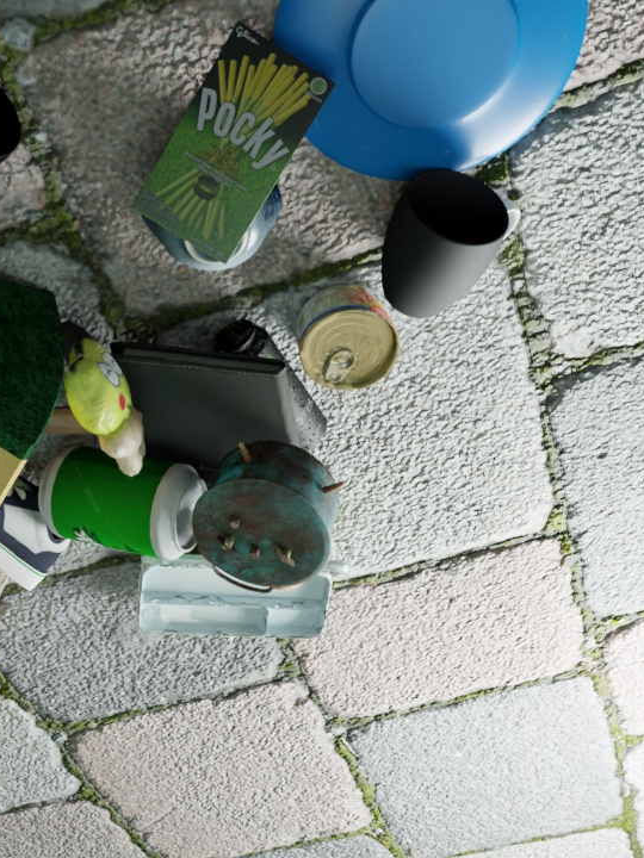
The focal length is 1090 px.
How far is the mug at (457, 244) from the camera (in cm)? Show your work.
Endpoints: (477, 179), (394, 309)
Real size ≈ 12.3 cm
Size in pixels = √((477 − 394)² + (309 − 179)²) = 154 px
Depth = focal length × real size ÷ size in pixels = 1090 × 12.3 ÷ 154 = 87.1 cm
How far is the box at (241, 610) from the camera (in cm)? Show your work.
Endpoints: (139, 593), (329, 599)
Real size ≈ 19.6 cm
Size in pixels = √((329 − 139)² + (599 − 593)²) = 190 px
Depth = focal length × real size ÷ size in pixels = 1090 × 19.6 ÷ 190 = 112.4 cm
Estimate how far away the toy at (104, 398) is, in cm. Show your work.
Endpoints: (76, 341), (134, 476)
Real size ≈ 12.1 cm
Size in pixels = √((134 − 76)² + (476 − 341)²) = 147 px
Depth = focal length × real size ÷ size in pixels = 1090 × 12.1 ÷ 147 = 89.7 cm
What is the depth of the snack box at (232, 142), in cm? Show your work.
Endpoints: (286, 51), (178, 239)
Real size ≈ 15.6 cm
Size in pixels = √((286 − 178)² + (239 − 51)²) = 217 px
Depth = focal length × real size ÷ size in pixels = 1090 × 15.6 ÷ 217 = 78.4 cm
